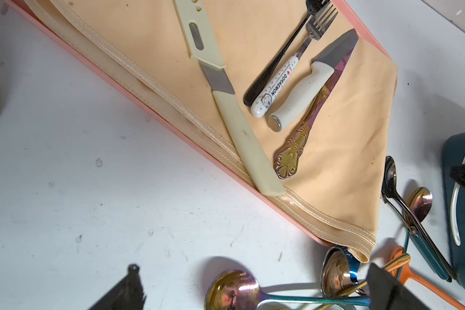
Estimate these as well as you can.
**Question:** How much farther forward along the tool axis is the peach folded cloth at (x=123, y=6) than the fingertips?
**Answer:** 6 inches

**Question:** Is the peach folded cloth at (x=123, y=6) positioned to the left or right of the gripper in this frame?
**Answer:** Left

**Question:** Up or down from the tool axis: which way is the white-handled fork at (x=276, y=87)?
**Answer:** Up

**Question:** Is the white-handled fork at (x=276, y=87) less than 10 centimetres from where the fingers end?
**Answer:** No

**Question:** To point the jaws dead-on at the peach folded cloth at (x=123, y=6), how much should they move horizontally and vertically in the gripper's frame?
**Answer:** Left by 4 inches; up by 4 inches

